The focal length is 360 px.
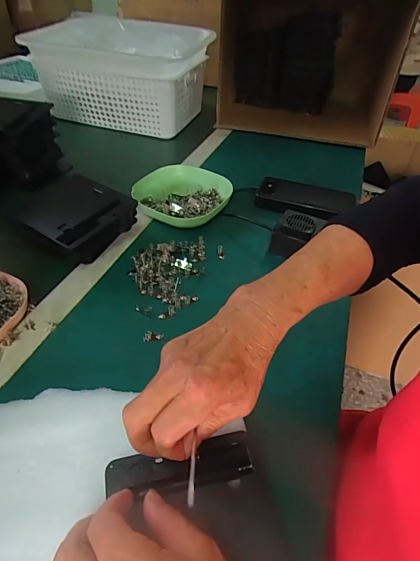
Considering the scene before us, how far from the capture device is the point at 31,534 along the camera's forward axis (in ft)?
0.798

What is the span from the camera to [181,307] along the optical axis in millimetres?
419

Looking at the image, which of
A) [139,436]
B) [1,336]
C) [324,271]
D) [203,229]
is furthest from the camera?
[203,229]

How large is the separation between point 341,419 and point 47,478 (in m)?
0.267

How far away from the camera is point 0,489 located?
0.261 meters

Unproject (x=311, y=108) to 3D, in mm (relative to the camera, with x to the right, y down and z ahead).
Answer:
(272, -461, 960)

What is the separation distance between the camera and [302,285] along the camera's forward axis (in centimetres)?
29.0

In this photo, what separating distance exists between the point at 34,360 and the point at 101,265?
0.150 meters

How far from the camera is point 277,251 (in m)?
0.499

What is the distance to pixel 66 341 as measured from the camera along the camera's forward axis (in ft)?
1.236

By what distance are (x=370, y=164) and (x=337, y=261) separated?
1.119 meters

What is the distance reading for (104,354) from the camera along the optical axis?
37.1 centimetres

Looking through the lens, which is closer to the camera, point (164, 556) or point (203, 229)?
point (164, 556)

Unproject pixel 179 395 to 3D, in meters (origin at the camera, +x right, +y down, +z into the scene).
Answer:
(-0.020, 0.076, 0.237)

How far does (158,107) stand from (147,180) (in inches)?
10.05

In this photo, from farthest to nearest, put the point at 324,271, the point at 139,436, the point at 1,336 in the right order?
the point at 1,336 > the point at 324,271 > the point at 139,436

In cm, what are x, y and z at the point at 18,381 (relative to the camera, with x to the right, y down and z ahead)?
(-18.1, 9.6, 33.7)

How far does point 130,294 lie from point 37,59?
25.37 inches

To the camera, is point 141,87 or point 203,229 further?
point 141,87

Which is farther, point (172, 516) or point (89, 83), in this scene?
point (89, 83)

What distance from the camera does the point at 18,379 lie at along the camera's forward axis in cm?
33.9

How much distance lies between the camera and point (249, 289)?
11.57 inches

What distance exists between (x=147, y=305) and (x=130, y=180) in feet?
1.990
